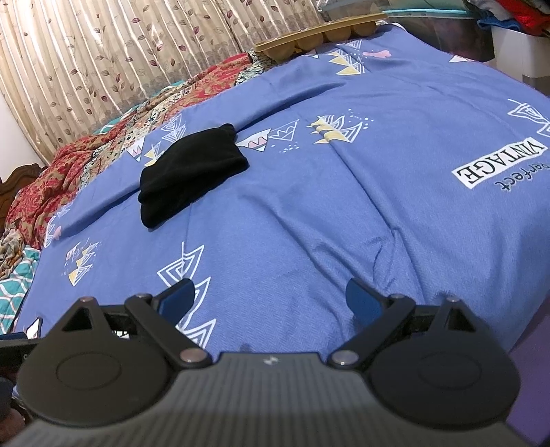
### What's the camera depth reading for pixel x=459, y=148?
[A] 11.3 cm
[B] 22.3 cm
B

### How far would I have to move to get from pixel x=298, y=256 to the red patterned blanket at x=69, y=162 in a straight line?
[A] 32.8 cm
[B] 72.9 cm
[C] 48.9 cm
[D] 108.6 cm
D

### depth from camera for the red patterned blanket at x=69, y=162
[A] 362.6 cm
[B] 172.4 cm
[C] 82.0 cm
C

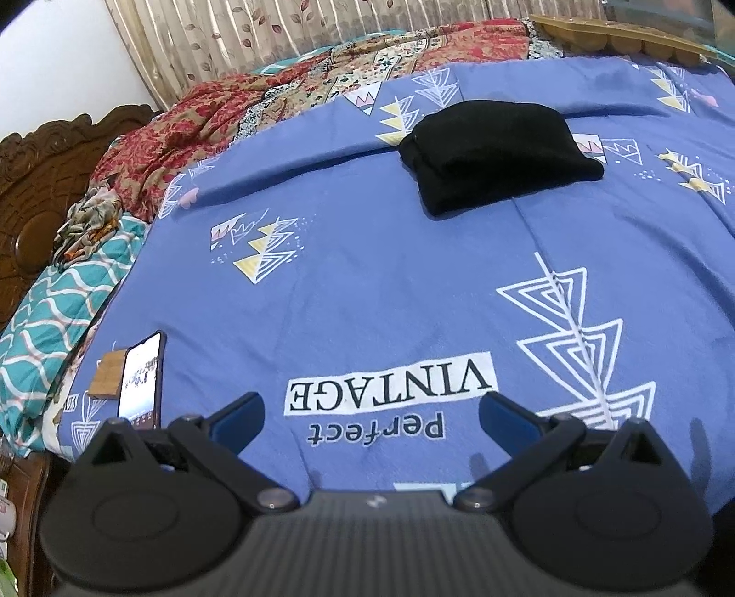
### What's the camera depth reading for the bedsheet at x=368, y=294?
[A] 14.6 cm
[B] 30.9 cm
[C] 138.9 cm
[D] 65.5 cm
B

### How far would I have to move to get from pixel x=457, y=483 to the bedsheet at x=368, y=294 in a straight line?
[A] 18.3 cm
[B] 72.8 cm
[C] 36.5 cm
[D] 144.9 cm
A

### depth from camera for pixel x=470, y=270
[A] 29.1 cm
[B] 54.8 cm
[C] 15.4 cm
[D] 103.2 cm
A

